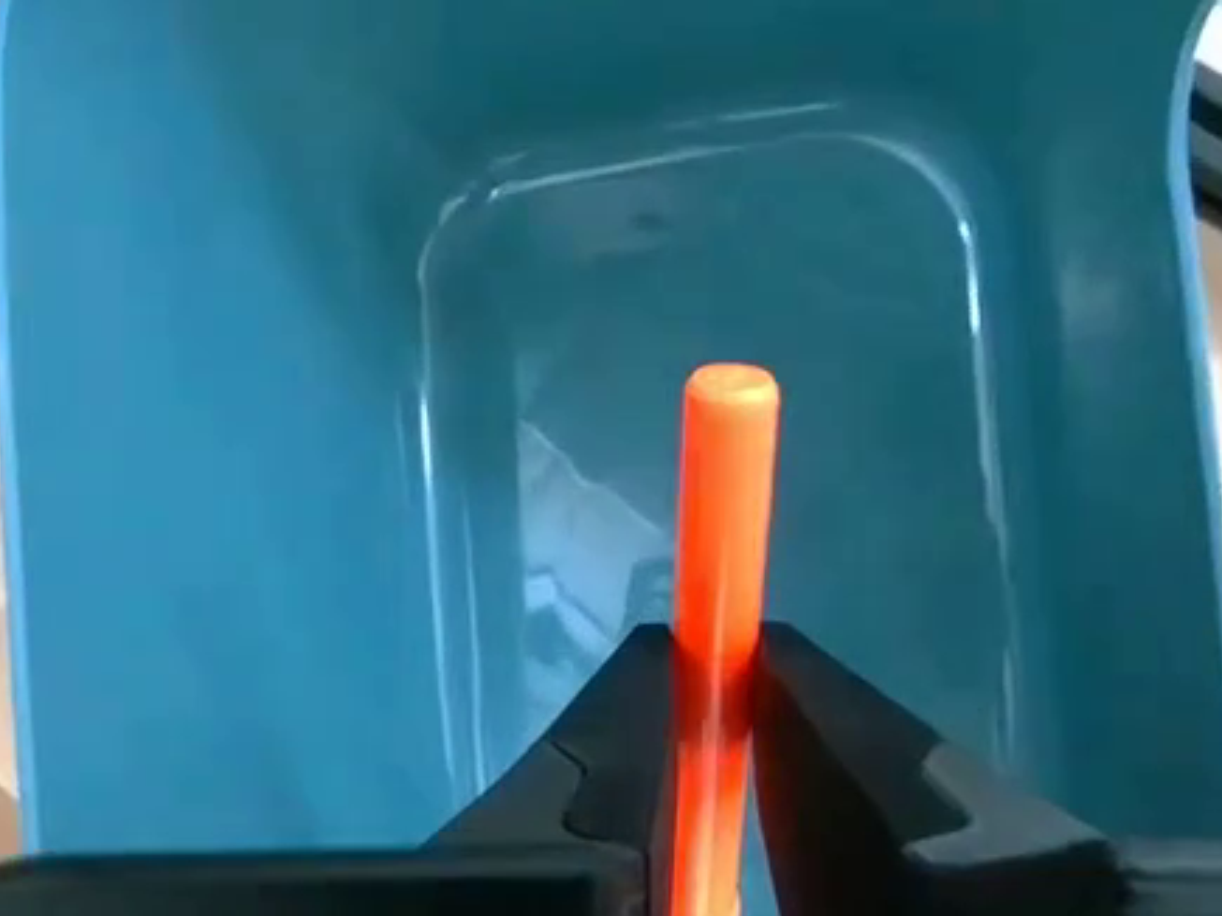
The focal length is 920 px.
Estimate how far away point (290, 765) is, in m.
0.189
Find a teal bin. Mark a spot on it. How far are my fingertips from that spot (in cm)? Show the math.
Where the fingertips would meet: at (723, 663), depth: about 10.9 cm
Teal bin: at (397, 226), depth: about 23.8 cm
Ahead = object depth - fingertip depth = 23.8 - 10.9 = 12.9 cm
Right of the fingertips: about -7.3 cm
Down from the fingertips: about -9.2 cm
Straight-line distance = sqrt(ahead^2 + right^2 + down^2) = sqrt(12.9^2 + (-7.3)^2 + (-9.2)^2) = 17.4 cm
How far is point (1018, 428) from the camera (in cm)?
22.5
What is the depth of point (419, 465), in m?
0.248
